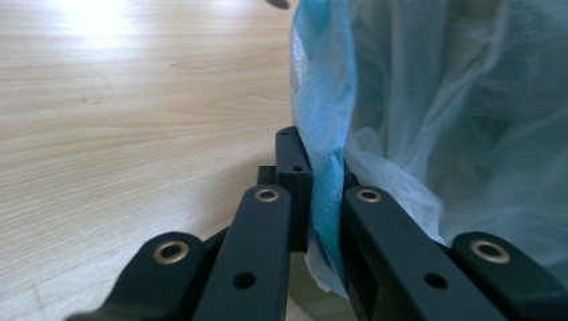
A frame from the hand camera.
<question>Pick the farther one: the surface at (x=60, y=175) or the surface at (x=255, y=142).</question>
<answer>The surface at (x=255, y=142), by depth.</answer>
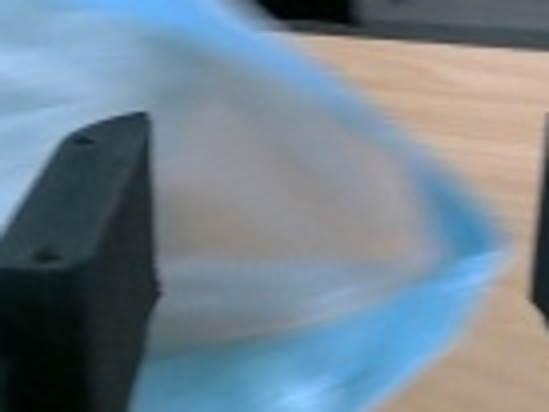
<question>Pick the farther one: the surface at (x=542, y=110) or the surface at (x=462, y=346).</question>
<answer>The surface at (x=542, y=110), by depth.</answer>
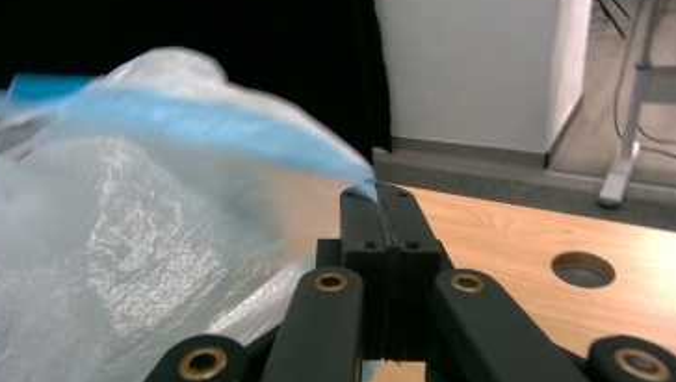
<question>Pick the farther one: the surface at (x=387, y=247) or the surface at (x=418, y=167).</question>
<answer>The surface at (x=418, y=167), by depth.</answer>
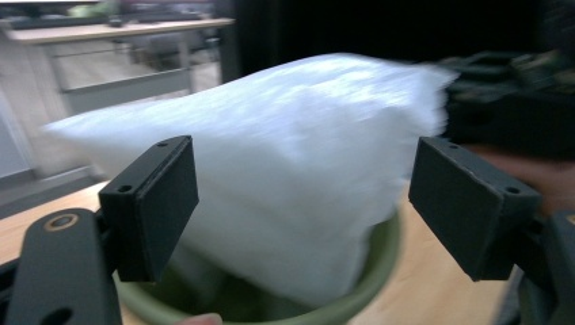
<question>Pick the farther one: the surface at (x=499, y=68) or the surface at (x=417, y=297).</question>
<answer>The surface at (x=417, y=297), by depth.</answer>
